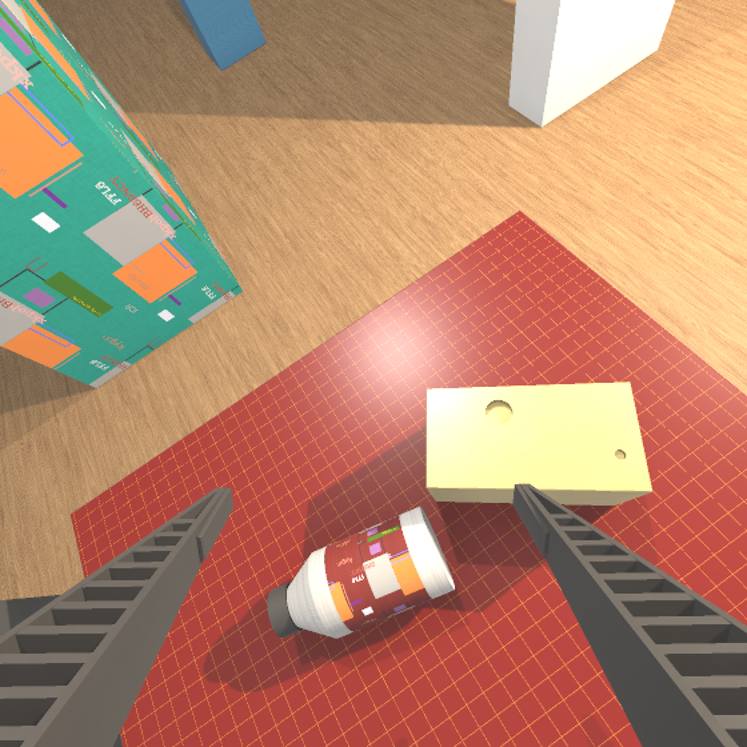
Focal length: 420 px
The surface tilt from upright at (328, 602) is 76°.
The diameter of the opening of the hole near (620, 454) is 6 mm.
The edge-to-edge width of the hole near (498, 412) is 16 mm.
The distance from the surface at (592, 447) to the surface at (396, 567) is 134 mm.
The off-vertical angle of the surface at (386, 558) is 82°.
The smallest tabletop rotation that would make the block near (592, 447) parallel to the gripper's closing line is 4°.
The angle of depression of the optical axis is 63°.
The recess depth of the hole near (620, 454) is 3 mm.
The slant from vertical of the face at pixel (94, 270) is 0°.
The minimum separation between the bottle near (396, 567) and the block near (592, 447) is 10 mm.
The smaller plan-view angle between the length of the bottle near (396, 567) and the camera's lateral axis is 21°.
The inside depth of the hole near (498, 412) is 5 mm.
